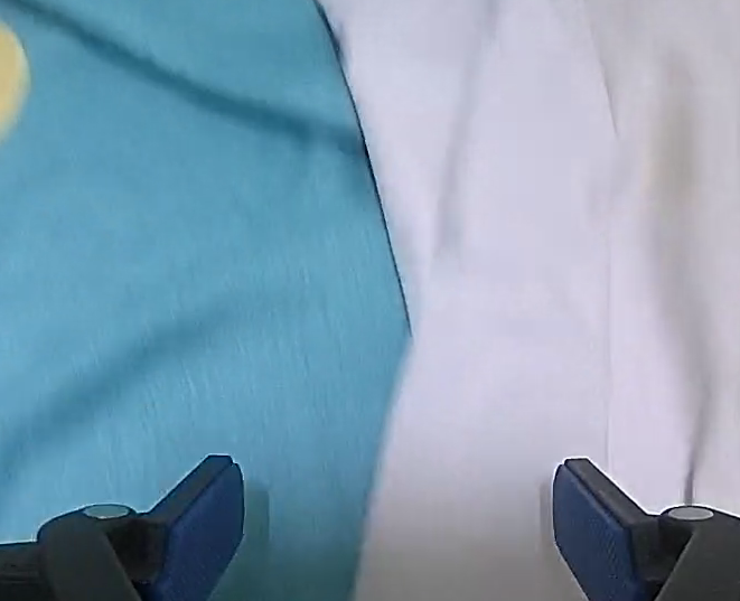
measured distance the teal sheet at (80, 213) to the point at (120, 253)	2 cm
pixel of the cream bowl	No cream bowl in this image
Euclidean distance the point at (106, 169) to the point at (21, 349)	6 cm
